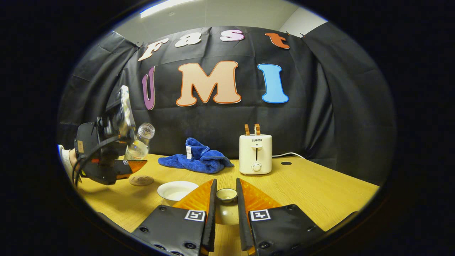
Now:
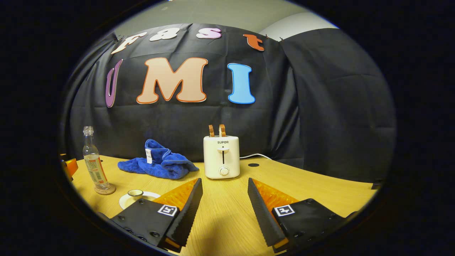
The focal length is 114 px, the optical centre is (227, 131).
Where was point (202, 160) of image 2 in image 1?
[237, 157]
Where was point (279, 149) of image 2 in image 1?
[313, 148]
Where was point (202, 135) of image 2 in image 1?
[238, 134]
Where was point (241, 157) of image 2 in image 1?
[274, 155]
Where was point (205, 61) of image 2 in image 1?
[235, 63]
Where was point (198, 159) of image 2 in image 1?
[235, 156]
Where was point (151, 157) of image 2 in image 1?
[191, 154]
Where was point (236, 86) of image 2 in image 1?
[269, 86]
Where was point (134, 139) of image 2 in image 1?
[175, 137]
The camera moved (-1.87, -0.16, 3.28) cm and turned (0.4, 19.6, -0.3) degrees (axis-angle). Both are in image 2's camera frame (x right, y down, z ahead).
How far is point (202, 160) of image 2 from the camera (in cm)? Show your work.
Match in image 1: (237, 157)
Lens distortion: too large to triangulate
Depth by eye ~ 60.9 cm
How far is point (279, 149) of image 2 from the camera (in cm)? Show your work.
Match in image 1: (313, 148)
Lens distortion: too large to triangulate
Depth by eye ~ 68.9 cm
